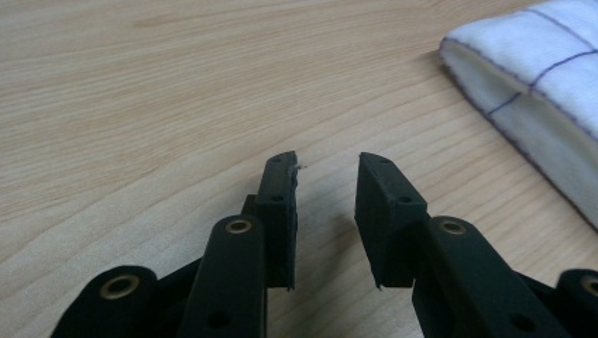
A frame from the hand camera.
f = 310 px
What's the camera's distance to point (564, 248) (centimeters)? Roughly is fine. Point (564, 248) sits about 11cm away.
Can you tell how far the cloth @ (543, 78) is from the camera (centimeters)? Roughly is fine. About 12cm from the camera.
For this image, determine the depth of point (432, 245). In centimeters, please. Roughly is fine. The camera is 6cm from point (432, 245).
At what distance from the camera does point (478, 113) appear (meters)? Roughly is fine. Roughly 0.15m.
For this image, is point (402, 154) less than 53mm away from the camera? No
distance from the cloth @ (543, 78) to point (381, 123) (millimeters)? Looks like 64mm.
